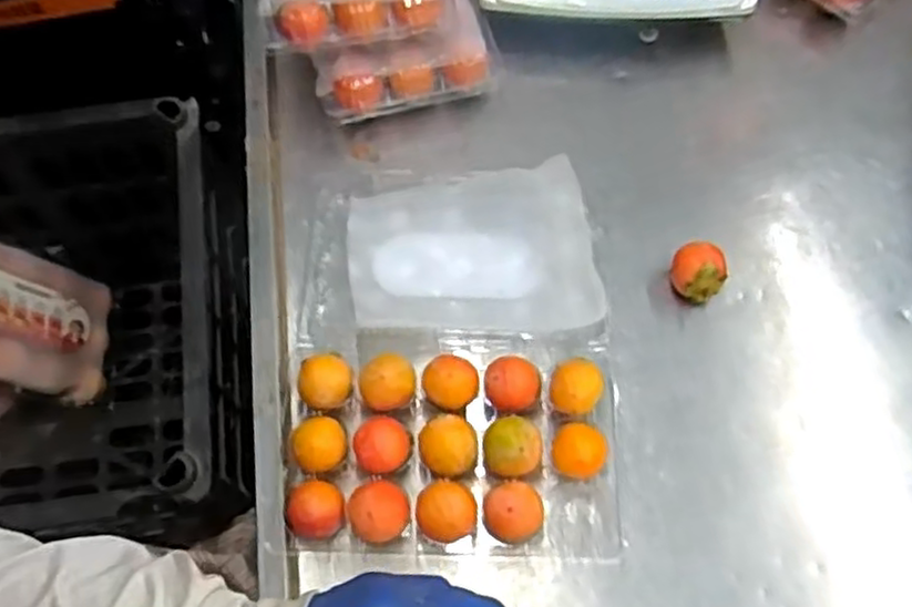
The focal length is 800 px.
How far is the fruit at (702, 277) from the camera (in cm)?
59.3
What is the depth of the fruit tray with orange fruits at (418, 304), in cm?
57.2
